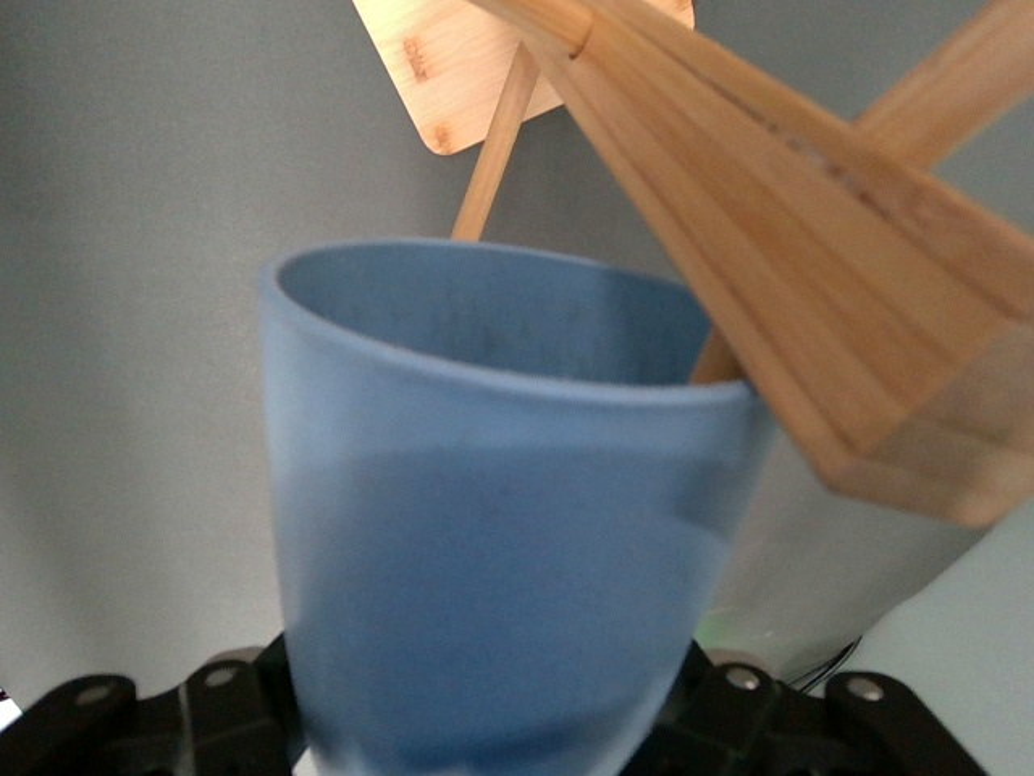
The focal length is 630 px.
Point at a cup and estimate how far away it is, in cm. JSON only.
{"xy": [511, 493], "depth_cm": 7.7}
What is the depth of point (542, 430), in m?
0.074
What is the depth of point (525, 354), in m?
0.151
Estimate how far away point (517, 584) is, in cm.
8.4
